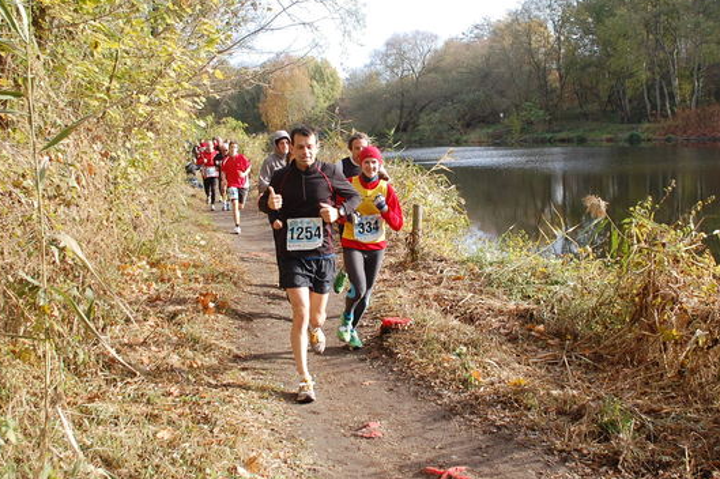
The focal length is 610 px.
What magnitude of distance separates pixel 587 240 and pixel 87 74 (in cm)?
707

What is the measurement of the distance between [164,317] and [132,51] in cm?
258

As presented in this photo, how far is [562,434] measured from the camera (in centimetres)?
398

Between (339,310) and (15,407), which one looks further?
(339,310)

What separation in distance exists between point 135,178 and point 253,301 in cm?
203

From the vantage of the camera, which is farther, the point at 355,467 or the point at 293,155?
the point at 293,155

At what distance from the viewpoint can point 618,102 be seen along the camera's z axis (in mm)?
57029

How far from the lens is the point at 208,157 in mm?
16080

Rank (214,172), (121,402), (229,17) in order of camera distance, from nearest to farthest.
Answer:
(121,402) → (229,17) → (214,172)

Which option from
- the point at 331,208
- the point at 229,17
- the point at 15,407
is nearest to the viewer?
the point at 15,407

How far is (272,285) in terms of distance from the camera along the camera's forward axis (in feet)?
26.6

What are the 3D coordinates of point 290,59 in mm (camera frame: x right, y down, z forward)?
(-1455, -3791, 12653)

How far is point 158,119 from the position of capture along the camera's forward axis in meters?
6.53

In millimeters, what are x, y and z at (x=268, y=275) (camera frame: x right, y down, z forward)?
(-1274, 493, 8647)

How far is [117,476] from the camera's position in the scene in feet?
10.00

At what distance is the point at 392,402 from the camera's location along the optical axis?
15.4ft

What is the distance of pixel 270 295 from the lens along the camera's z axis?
299 inches

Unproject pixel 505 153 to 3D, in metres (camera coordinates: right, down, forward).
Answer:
(10.94, -6.52, 45.44)

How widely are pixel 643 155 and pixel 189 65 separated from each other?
34472mm

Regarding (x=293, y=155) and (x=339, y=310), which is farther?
(x=339, y=310)

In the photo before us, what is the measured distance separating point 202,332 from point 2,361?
6.85 feet

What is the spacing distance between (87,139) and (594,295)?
4595mm

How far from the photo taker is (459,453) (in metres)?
3.93
